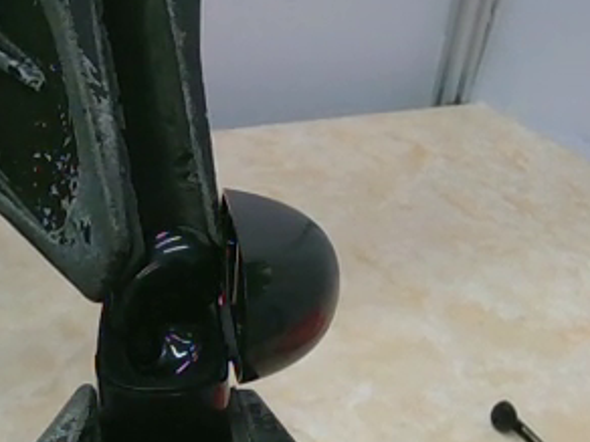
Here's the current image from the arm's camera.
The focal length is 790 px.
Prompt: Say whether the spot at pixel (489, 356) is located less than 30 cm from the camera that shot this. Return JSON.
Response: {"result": false}

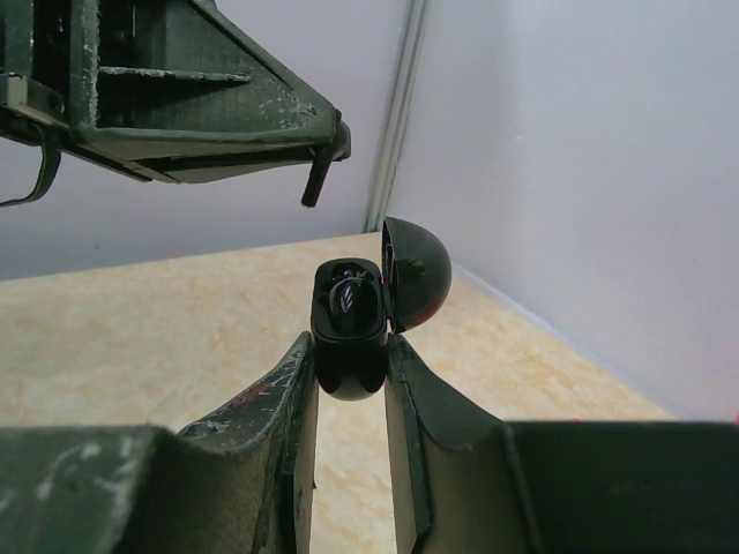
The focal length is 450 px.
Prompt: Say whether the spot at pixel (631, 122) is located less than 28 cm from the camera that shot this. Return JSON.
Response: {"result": false}

